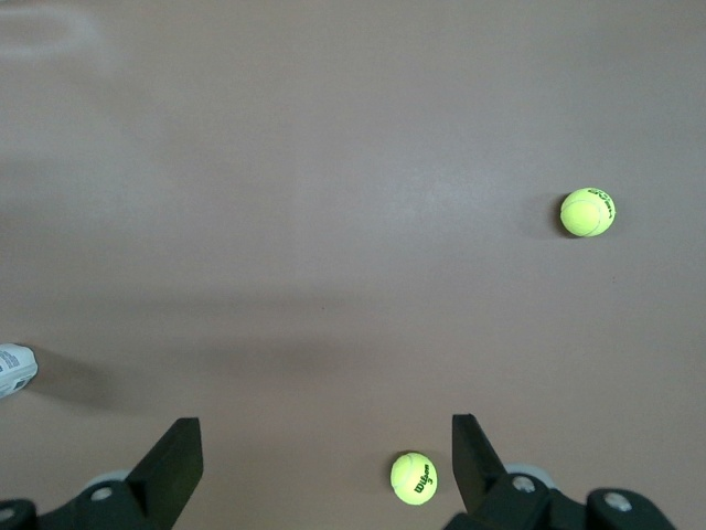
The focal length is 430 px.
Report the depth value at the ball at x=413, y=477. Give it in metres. 0.602
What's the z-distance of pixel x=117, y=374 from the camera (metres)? 0.664
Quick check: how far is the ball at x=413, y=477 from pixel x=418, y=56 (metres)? 0.598
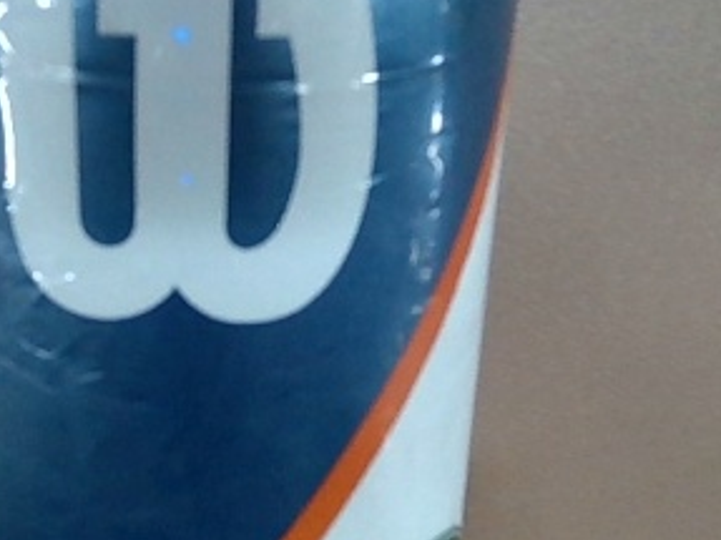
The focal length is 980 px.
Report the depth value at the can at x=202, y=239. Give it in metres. 0.089
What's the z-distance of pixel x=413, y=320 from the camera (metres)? 0.100
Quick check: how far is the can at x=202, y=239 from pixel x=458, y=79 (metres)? 0.029
